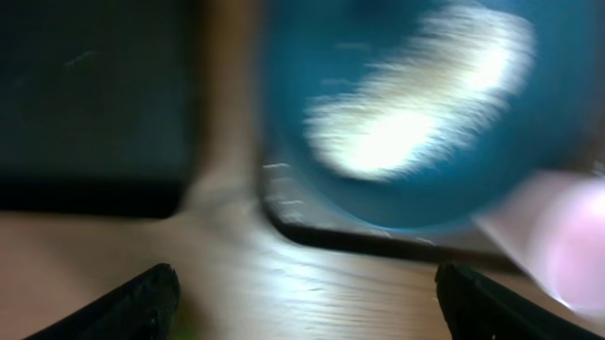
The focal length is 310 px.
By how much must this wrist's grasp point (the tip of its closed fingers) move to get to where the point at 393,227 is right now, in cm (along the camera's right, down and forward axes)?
(5.9, 0.3, 10.5)

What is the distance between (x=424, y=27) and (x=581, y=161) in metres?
0.166

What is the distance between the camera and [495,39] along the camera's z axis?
21.8 cm

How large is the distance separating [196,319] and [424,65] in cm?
28.2

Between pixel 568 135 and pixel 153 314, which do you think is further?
pixel 568 135

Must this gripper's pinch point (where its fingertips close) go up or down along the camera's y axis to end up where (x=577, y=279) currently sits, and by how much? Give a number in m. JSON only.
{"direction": "down", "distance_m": 0.031}

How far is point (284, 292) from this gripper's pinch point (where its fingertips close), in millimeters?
185

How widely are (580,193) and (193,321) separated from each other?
29.8 cm

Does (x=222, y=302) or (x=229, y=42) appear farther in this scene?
(x=222, y=302)

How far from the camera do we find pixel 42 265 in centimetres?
25.4

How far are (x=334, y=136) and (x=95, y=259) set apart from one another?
0.223 m

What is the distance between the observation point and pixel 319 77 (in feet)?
0.725

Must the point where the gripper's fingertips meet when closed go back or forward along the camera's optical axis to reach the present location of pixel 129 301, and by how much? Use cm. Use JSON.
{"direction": "back", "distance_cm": 2.2}

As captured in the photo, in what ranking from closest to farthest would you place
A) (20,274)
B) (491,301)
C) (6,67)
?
(491,301), (6,67), (20,274)

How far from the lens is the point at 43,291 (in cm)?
25.9

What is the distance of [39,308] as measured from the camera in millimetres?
263

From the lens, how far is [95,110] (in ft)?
0.741

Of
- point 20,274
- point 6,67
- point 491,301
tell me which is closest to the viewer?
point 491,301

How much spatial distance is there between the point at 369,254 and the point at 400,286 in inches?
1.70

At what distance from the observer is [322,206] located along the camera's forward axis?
0.246 meters

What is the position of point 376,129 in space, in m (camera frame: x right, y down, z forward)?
(0.054, -0.030, 0.229)

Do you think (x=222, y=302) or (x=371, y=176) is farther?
(x=222, y=302)

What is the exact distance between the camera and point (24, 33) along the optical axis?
0.214m

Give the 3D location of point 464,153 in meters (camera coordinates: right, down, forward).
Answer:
(0.121, -0.013, 0.232)

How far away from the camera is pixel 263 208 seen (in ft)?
0.802

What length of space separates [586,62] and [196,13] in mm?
287

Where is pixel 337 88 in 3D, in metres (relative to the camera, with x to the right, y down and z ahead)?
(0.024, -0.060, 0.223)
